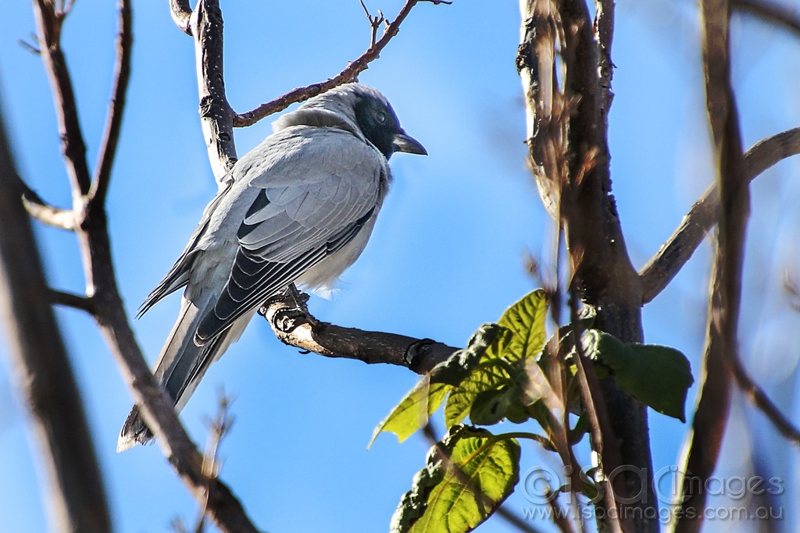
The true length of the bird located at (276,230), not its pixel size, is 295 millimeters.
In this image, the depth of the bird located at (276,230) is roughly 803 millimeters.
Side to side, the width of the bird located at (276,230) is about 97 millimeters.
